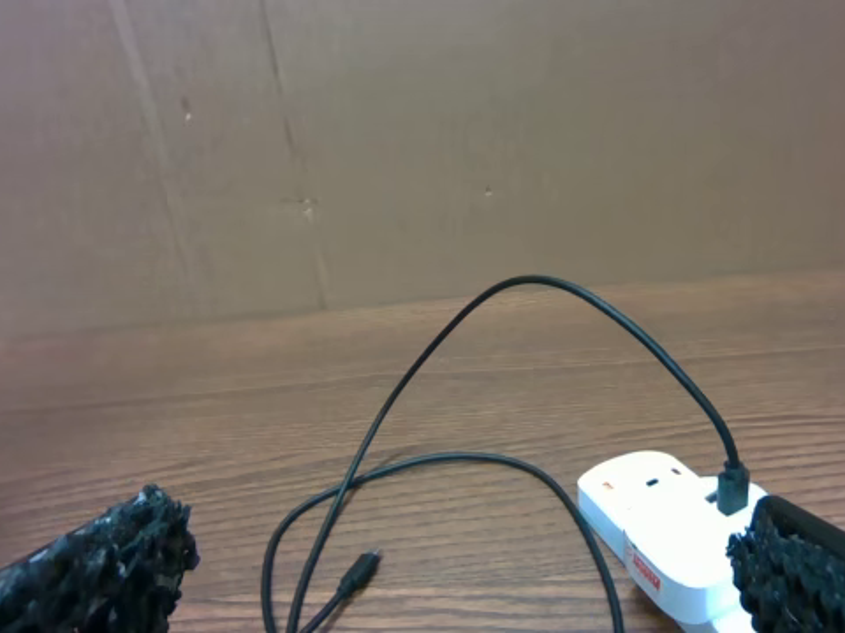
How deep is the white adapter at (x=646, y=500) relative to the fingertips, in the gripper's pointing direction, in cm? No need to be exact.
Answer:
about 15 centimetres
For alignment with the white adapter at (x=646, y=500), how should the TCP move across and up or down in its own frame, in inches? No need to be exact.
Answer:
3 inches right, 5 inches down
